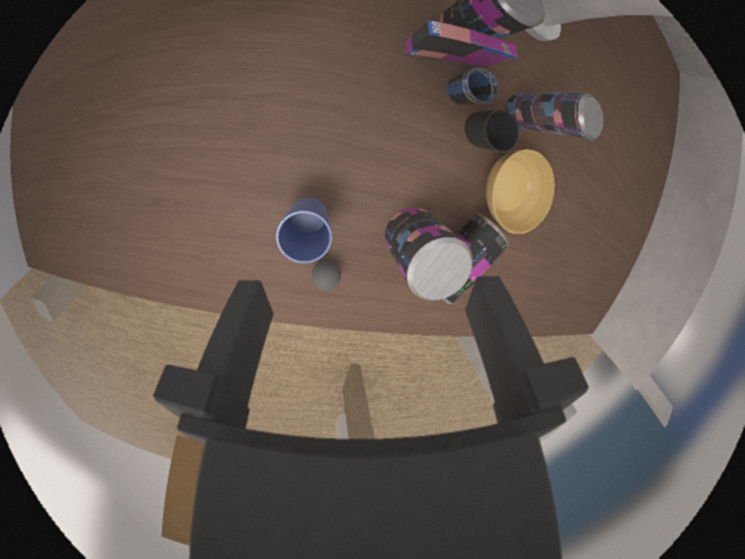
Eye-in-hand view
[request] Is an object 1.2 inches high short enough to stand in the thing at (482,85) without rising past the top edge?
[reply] yes
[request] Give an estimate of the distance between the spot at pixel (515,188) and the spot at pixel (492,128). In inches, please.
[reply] 3.9 inches
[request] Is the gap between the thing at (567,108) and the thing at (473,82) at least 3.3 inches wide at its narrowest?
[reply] no
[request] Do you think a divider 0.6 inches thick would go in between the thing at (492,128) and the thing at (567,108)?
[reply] yes
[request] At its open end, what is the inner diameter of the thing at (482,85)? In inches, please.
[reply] 1.5 inches
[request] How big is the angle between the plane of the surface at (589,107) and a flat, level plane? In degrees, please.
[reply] 1°
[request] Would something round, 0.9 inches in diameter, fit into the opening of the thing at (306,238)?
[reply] yes
